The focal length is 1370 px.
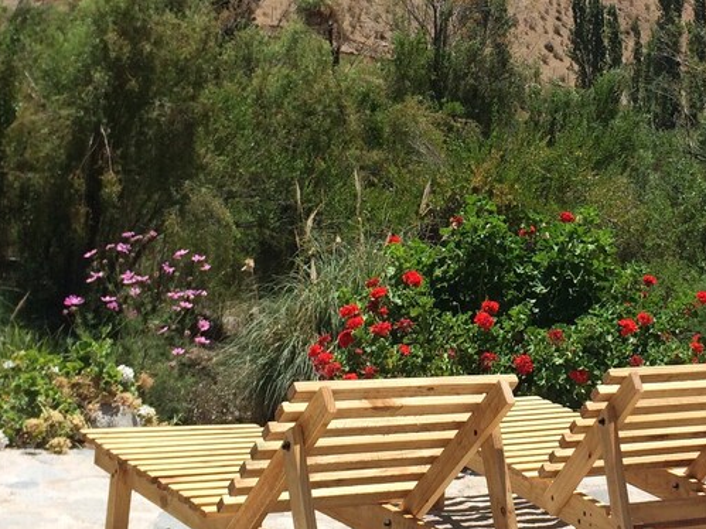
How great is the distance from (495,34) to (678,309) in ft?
22.4

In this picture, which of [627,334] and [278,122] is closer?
[627,334]

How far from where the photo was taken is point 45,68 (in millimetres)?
9593

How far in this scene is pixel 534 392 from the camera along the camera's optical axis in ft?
23.8

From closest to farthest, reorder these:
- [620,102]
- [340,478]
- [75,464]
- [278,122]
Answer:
[340,478] → [75,464] → [278,122] → [620,102]

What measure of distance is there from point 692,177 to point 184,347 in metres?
4.51

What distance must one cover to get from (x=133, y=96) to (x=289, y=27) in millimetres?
4185

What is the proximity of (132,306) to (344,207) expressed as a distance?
1708 mm

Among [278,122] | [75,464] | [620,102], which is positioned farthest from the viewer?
[620,102]

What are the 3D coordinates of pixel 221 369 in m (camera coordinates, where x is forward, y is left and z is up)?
(8.08, 0.73, -0.59)

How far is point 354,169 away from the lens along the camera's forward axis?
9.97 m

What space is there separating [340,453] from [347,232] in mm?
5620

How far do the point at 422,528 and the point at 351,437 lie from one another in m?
0.50

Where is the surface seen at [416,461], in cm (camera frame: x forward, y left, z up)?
(399, -19, -56)

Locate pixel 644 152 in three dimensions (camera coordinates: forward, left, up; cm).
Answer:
(1215, -262, 101)

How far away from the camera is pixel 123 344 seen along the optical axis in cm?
813

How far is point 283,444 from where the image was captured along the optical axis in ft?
12.3

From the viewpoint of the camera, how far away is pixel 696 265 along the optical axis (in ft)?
34.5

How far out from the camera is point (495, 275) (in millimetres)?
7627

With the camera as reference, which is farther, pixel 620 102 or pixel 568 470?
pixel 620 102

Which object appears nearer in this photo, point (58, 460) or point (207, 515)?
point (207, 515)

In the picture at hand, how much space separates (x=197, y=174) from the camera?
971 cm

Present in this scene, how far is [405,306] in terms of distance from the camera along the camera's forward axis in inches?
290
